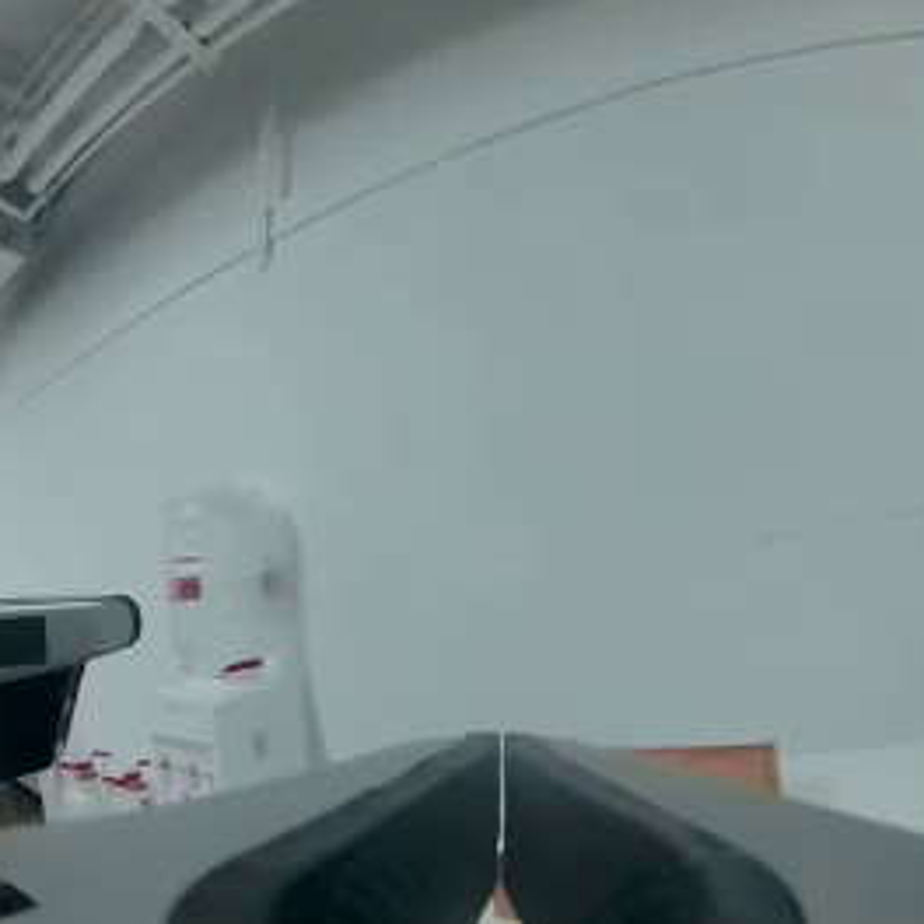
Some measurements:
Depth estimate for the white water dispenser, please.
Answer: 40.2 inches or so.
